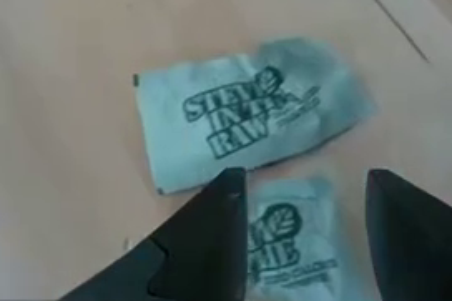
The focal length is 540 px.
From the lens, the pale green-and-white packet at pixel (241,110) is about 13.6 cm away.
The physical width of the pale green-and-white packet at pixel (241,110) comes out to 2.9 cm.
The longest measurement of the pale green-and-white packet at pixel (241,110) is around 5.7 cm.
